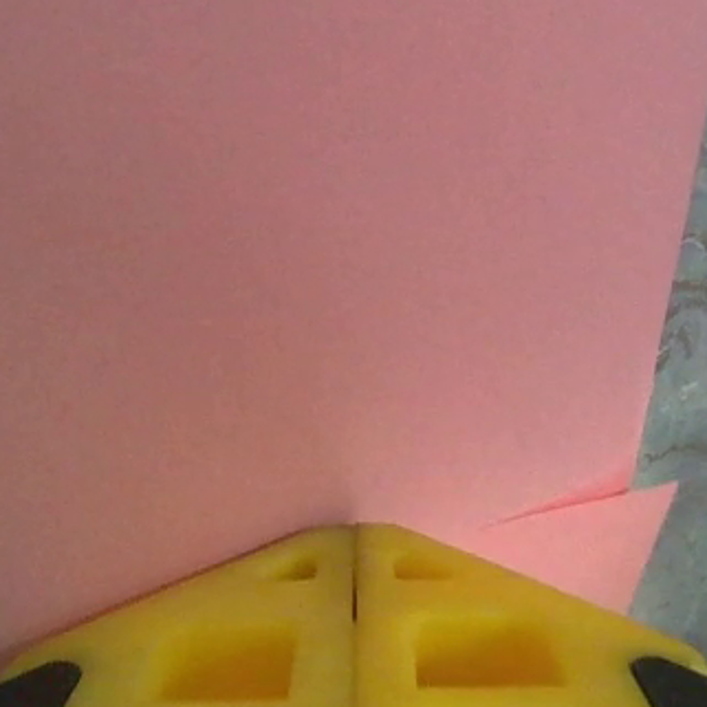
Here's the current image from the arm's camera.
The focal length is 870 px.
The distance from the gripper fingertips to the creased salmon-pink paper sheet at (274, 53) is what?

Straight-line range from the fingertips to the creased salmon-pink paper sheet at (274, 53): 55 millimeters.

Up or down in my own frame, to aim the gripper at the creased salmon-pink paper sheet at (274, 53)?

For pointing at the creased salmon-pink paper sheet at (274, 53), the required vertical shift in the tool frame is up.

